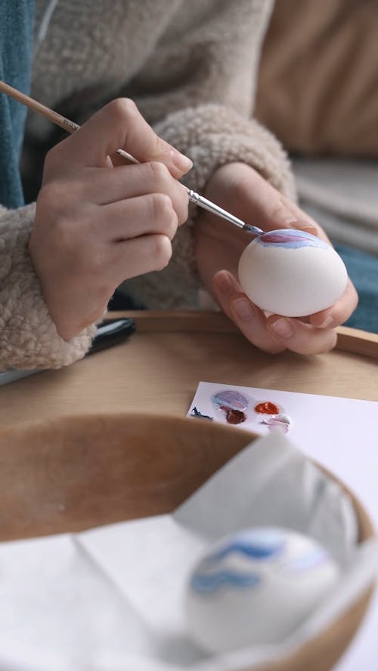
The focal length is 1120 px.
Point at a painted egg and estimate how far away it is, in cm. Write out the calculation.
Location: (256, 587)
Edge pixels: (188, 623), (327, 552)
Apparent span = √((327 − 188)² + (623 − 552)²) = 156 px
Real span ≈ 5.5 cm
Distance = focal length × real span / apparent span = 1120 × 5.5 / 156 = 39.5 cm
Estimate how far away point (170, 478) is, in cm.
47.4
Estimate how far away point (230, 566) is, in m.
0.395
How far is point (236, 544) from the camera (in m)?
0.401
